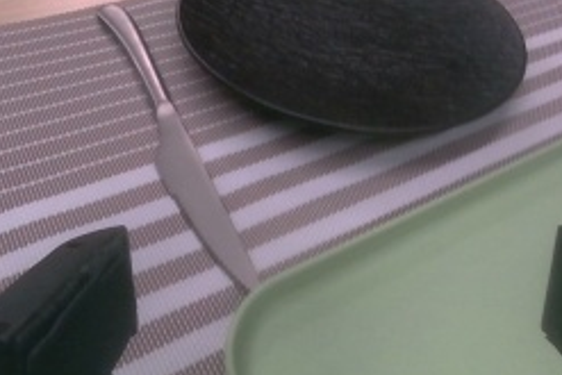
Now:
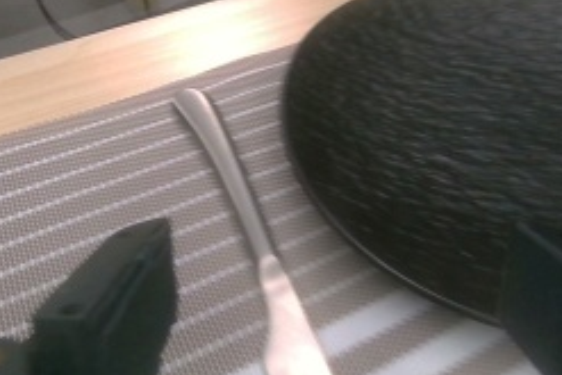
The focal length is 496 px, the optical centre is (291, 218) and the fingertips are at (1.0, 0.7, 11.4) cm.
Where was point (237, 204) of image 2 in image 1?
[142, 73]
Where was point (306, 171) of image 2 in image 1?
[193, 45]
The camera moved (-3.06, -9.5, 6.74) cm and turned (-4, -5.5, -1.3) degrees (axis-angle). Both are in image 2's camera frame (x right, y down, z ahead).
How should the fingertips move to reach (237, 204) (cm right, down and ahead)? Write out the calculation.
Same point in image 1: (142, 73)
Lens distortion: small
Corrected for the turn = (142, 73) rotated by (4, 5.5, 1.3) degrees = (193, 36)
Shift in y = 36 - 204 = -168 px
Pixels from centre = 36 - 218 = -182 px
Depth = (focal length · move down - pixels from centre · move ahead) / shift = (496 · (-9.5) - (-182) · 6.74) / (-168) = (-4712 - (-1226.68)) / (-168) = -3485.32 / (-168) = 20.7 cm
Right of the camera = (x - centre x) · depth / focal length = (237 - 291) · 20.7 / 496 = -2.3 cm
Down from the camera = (y - centre y) · depth / focal length = (204 - 218) · 20.7 / 496 = -0.6 cm
Offset = (right, down, depth) - fingertips = (-2.3, -0.6, 20.7) - (1.0, 0.7, 11.4) = (-3.3, -1.3, 9.3) cm
Would the fingertips close on that exact spot? no
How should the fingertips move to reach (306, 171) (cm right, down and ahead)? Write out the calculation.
Same point in image 1: (193, 45)
Lens distortion: small
Corrected for the turn = (193, 45) rotated by (4, 5.5, 1.3) degrees = (244, 6)
Shift in y = 6 - 171 = -165 px
Pixels from centre = 6 - 218 = -212 px
Depth = (focal length · move down - pixels from centre · move ahead) / shift = (496 · (-9.5) - (-212) · 6.74) / (-165) = (-4712 - (-1428.88)) / (-165) = -3283.12 / (-165) = 19.9 cm
Right of the camera = (x - centre x) · depth / focal length = (306 - 291) · 19.9 / 496 = 0.6 cm
Down from the camera = (y - centre y) · depth / focal length = (171 - 218) · 19.9 / 496 = -1.9 cm
Offset = (right, down, depth) - fingertips = (0.6, -1.9, 19.9) - (1.0, 0.7, 11.4) = (-0.4, -2.6, 8.5) cm
Would the fingertips close on that exact spot? no
